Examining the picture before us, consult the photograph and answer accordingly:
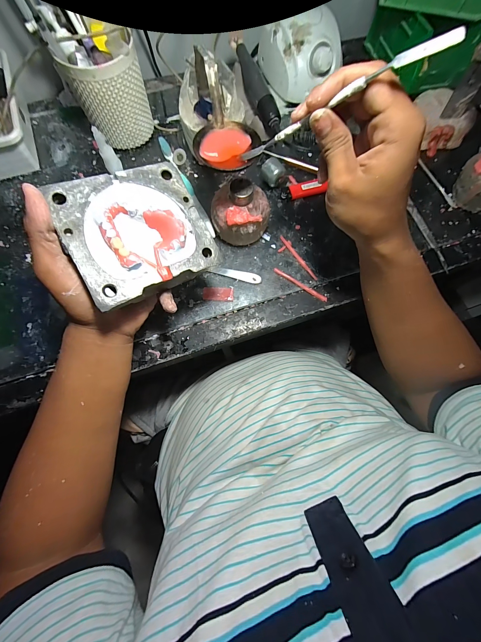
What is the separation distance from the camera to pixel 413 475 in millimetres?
201

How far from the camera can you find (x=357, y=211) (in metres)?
0.220

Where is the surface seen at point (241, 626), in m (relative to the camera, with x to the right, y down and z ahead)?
(0.001, 0.185, 0.155)

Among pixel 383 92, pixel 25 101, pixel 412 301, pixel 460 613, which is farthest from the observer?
pixel 25 101

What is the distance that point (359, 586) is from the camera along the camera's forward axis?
0.151m

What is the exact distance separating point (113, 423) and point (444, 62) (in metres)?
0.718

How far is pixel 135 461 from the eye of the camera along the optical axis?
1.522 ft

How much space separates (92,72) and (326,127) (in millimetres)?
287

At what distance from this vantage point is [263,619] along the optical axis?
0.512 feet

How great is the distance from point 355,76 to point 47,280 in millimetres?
281

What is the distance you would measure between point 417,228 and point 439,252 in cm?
4.6

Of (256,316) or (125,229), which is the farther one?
(256,316)

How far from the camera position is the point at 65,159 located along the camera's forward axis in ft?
1.274

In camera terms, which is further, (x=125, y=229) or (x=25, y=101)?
(x=25, y=101)

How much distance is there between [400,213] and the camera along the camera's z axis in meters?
0.222

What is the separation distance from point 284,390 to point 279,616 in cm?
18.9

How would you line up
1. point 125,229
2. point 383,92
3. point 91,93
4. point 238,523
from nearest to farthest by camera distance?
point 383,92 → point 238,523 → point 125,229 → point 91,93

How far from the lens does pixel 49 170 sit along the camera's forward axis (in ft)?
1.251

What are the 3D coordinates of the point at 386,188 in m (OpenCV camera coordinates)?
(0.117, -0.106, 0.204)

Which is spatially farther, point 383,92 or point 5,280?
point 5,280

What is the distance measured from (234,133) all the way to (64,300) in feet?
0.805

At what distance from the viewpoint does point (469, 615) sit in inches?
5.16

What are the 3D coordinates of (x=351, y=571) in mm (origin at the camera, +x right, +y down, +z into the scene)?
(69, 155, 159)
